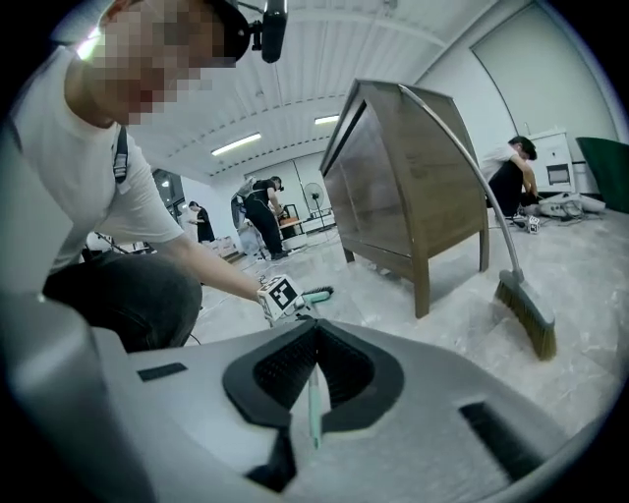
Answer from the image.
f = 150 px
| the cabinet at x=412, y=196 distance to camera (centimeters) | 34.6 |
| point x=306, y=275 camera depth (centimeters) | 116.8 |
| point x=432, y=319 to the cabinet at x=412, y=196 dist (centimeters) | 39.8 |
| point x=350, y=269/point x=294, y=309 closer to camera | point x=294, y=309 |
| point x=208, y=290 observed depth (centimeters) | 156.2 |
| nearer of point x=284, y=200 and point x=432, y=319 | point x=432, y=319 |
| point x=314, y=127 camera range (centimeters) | 360.2 |
